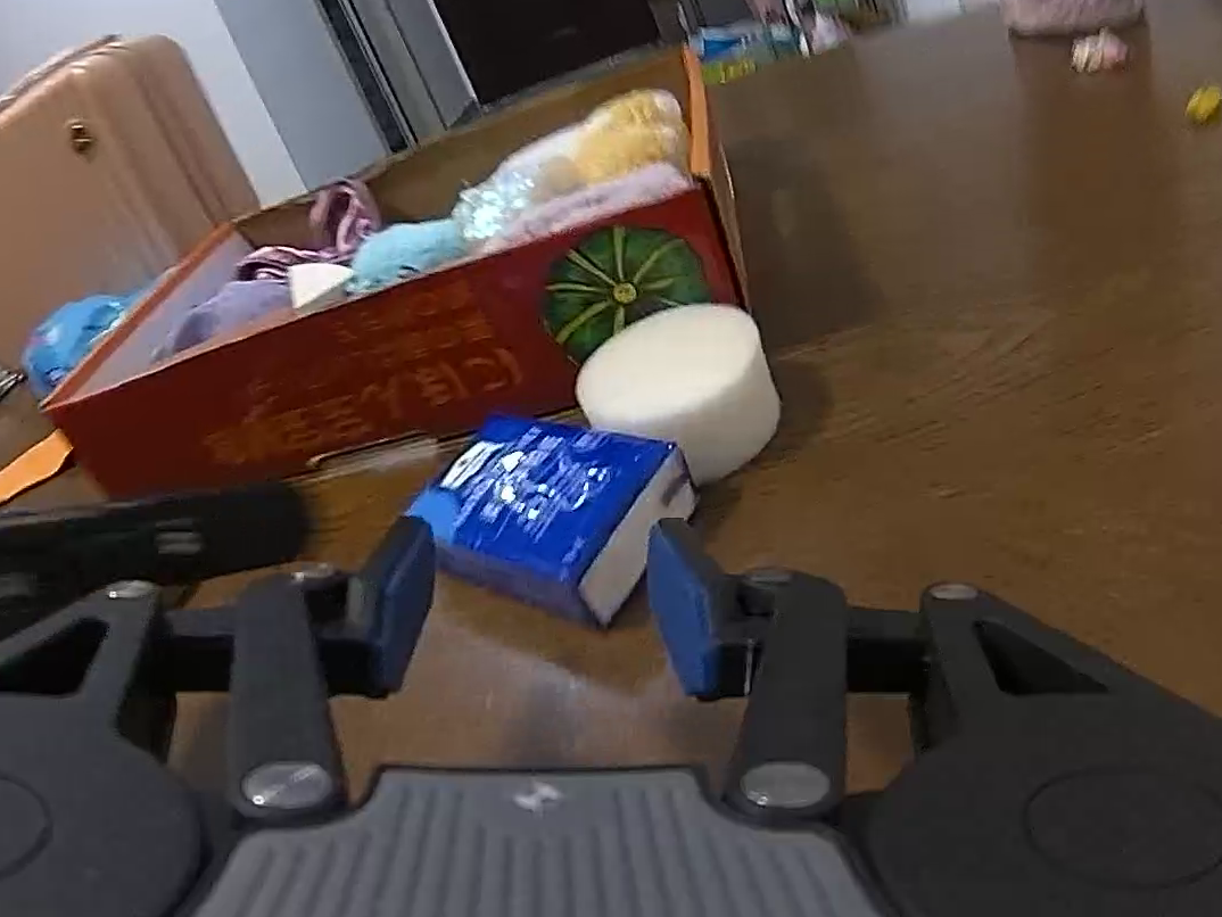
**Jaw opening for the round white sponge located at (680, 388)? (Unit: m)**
That'd be about 0.06 m.

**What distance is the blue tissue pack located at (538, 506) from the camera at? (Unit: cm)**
23 cm.

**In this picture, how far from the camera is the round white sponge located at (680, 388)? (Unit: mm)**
Maybe 247 mm.

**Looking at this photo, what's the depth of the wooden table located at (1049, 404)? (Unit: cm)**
That's 22 cm.

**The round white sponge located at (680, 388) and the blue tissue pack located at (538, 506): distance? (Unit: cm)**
approx 5 cm

